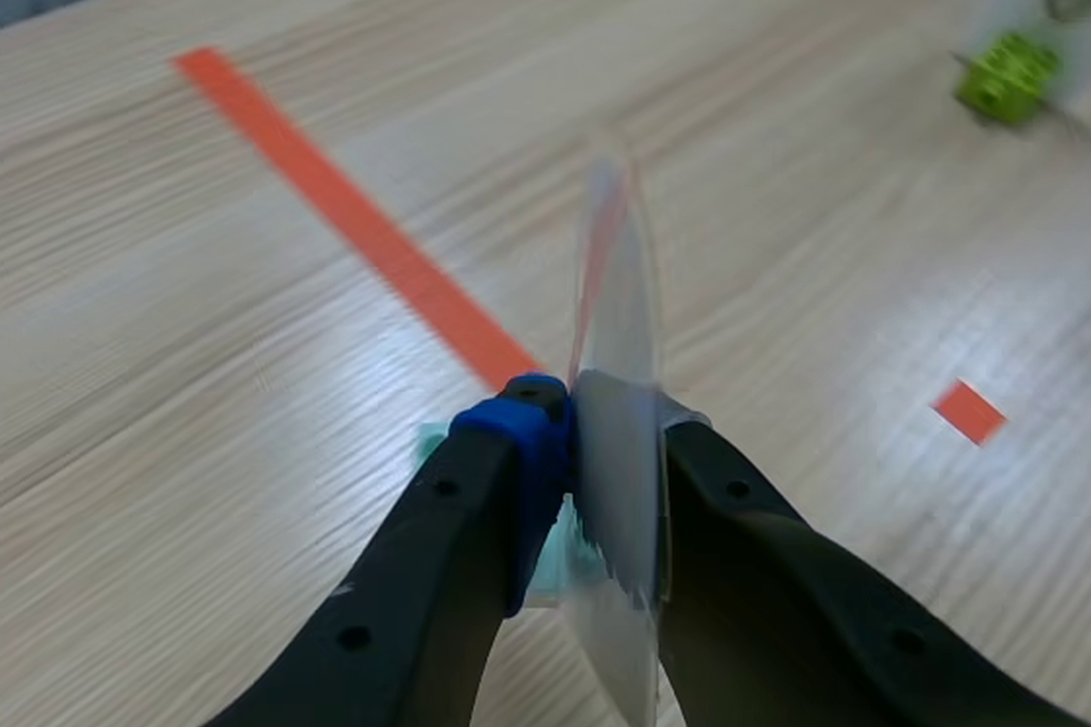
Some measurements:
Prompt: Grasp planning: width of the small green holder?
Response: Something like 0.034 metres.

